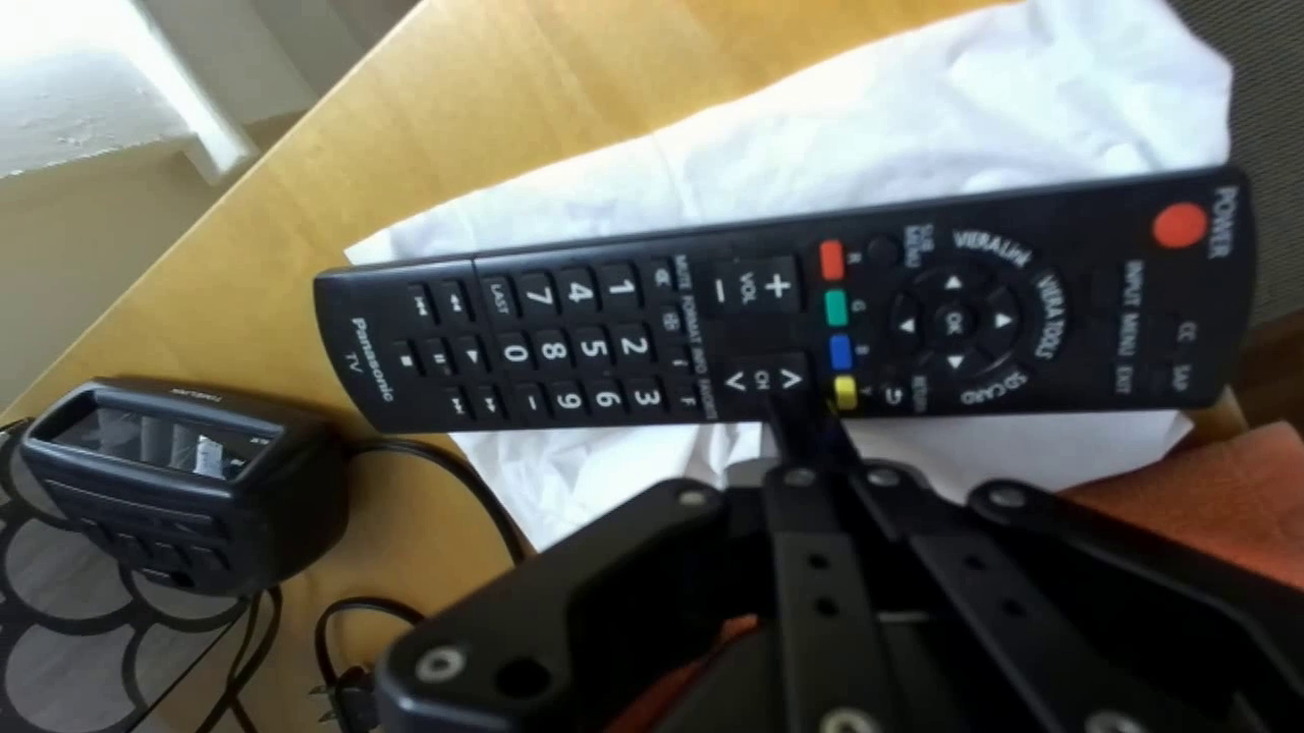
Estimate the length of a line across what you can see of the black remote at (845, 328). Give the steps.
Physical span ≈ 21.6 cm
Opposite edges: (344, 385), (1252, 282)
Apparent span = √((1252 - 344)² + (385 - 282)²) = 914 px
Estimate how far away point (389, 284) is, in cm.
19.5
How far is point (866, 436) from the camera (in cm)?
18.4
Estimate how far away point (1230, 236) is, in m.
0.14
